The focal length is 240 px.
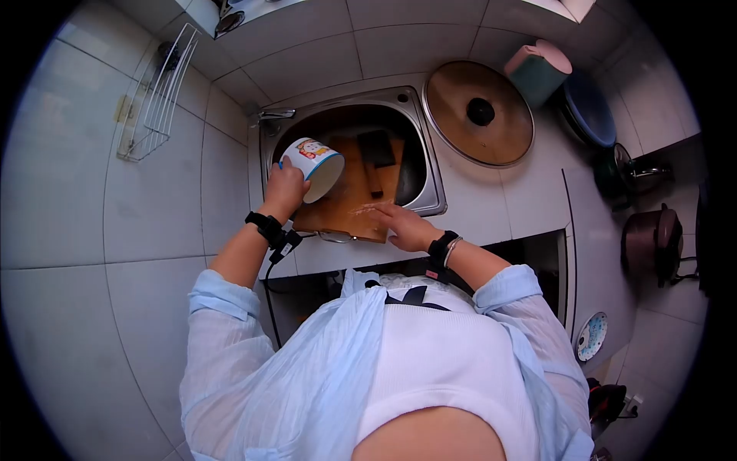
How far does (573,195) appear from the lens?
0.481m

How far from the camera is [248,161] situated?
25.42 inches

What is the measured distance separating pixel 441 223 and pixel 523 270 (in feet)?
1.025

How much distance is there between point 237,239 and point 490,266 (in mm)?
402

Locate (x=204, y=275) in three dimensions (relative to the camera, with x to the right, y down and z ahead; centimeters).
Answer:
(-21.8, 5.7, 28.9)

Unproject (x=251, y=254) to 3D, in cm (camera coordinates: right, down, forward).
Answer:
(-16.7, 2.9, 35.2)

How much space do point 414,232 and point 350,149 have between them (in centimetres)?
38.0

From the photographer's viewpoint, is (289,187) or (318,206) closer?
(289,187)

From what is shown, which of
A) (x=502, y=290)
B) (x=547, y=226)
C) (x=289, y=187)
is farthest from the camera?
(x=547, y=226)

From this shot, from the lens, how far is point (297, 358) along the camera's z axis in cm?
20.3

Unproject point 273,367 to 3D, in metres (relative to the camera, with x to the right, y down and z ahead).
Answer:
(-0.079, 0.126, 0.192)

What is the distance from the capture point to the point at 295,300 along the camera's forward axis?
81.0 centimetres

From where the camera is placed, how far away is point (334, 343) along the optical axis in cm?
21.5

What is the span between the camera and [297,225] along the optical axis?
604 mm

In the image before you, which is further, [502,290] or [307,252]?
[307,252]

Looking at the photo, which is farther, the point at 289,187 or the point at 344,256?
the point at 344,256

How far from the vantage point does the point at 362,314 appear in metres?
0.243

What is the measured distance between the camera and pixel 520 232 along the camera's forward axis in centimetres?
53.7

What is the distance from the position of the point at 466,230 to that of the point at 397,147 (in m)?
0.312

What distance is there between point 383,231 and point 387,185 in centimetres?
14.0

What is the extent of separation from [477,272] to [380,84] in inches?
22.95

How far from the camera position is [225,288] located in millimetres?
291

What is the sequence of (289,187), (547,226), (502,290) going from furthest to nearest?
1. (547,226)
2. (289,187)
3. (502,290)
